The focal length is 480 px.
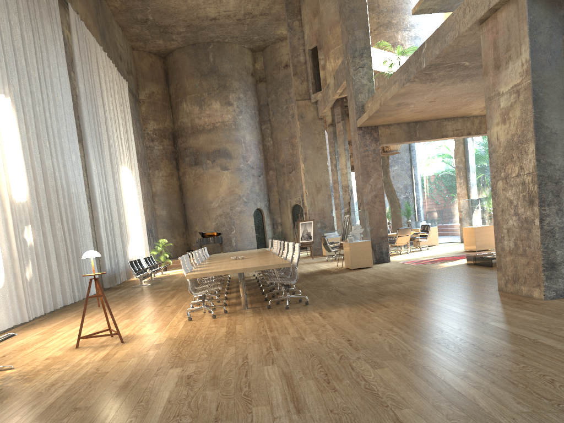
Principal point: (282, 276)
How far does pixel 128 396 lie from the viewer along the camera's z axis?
4159mm

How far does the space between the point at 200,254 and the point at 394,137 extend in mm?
6441

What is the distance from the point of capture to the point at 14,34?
401 inches

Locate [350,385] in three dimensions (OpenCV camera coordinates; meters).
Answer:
(0.53, 0.86, 3.80)

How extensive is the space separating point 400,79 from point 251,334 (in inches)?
285

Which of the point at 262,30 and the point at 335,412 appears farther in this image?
the point at 262,30

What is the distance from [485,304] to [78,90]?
13.5 metres

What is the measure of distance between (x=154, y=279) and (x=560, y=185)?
528 inches

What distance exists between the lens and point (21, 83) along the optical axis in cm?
1025

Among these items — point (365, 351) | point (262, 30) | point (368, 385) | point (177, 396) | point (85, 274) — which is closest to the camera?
point (368, 385)

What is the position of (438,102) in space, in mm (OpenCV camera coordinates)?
(3716, -4145, 11479)

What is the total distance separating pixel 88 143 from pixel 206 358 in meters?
12.0

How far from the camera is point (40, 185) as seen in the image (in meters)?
10.7

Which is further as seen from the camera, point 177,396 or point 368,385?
point 177,396

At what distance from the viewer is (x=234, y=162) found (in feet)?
86.9

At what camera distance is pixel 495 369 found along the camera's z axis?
379 cm

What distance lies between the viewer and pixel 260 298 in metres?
9.41

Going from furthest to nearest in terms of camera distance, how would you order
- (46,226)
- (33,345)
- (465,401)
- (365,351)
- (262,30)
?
(262,30), (46,226), (33,345), (365,351), (465,401)

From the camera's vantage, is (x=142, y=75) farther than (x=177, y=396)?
Yes

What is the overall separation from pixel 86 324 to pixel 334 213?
20.1 m

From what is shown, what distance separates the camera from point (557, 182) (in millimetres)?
6093

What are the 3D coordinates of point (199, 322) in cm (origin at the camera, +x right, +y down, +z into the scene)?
(-128, 70, 746)

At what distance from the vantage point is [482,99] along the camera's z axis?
38.4 ft
